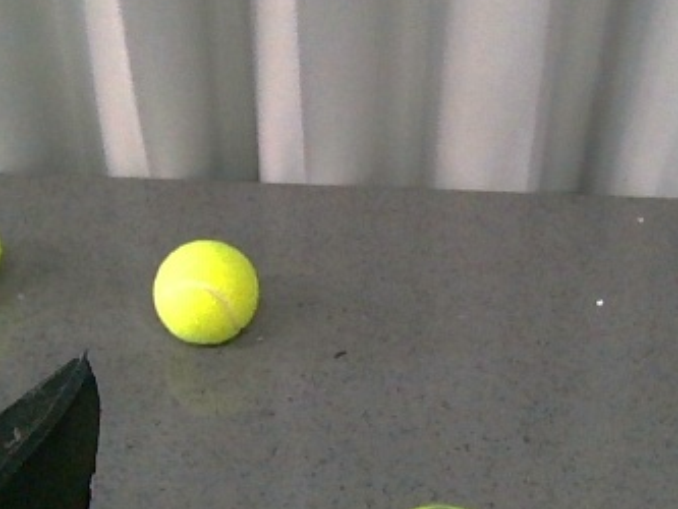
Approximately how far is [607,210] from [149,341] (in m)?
0.397

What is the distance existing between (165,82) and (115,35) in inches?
2.26

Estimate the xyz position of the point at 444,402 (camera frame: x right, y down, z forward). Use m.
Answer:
(0.064, 0.089, 0.496)

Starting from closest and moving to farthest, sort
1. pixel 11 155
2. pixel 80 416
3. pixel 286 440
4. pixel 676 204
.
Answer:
pixel 80 416, pixel 286 440, pixel 676 204, pixel 11 155

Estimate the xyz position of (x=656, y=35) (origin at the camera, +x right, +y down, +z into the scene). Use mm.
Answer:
(260, -179, 647)

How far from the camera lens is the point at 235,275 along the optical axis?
0.527 meters

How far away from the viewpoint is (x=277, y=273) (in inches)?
23.94

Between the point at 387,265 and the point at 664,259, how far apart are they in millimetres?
217

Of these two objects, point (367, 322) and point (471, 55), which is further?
point (471, 55)

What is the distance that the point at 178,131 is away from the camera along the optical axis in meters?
0.724

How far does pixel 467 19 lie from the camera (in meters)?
0.643

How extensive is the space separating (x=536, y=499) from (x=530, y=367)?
0.105m

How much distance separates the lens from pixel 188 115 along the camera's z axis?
72.0 cm

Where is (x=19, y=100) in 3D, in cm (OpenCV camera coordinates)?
(-28.7, -13.9, 72.6)

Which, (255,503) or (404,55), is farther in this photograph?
(404,55)

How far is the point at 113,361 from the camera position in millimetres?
529

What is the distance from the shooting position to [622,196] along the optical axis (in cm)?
71.2

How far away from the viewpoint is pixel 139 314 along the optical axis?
569 mm

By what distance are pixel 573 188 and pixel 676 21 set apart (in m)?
0.177

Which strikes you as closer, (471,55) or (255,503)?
(255,503)

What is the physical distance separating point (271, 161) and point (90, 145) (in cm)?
17.3

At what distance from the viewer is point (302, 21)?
64.0 centimetres

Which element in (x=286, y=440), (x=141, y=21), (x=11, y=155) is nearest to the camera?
(x=286, y=440)
